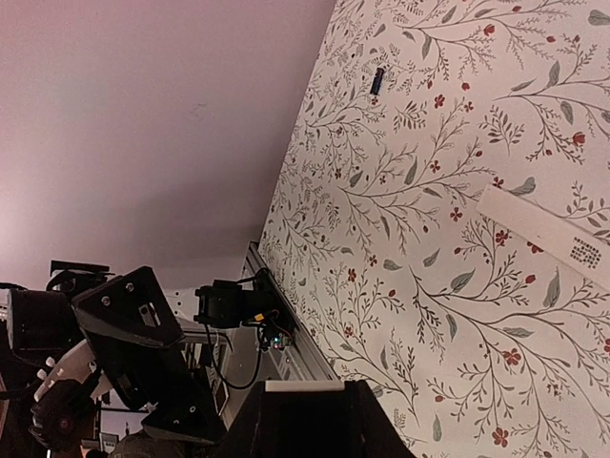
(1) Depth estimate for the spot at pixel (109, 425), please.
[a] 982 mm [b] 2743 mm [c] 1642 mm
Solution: [b] 2743 mm
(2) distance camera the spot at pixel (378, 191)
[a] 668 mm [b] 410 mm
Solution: [b] 410 mm
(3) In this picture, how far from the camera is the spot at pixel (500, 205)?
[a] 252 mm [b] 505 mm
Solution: [a] 252 mm
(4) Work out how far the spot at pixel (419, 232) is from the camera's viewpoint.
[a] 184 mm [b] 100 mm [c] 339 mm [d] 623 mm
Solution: [c] 339 mm
